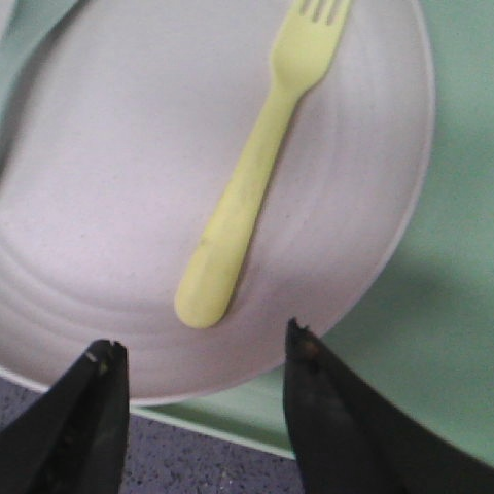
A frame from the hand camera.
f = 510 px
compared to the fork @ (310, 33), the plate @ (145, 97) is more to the left in this shot.
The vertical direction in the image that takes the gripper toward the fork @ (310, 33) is up.
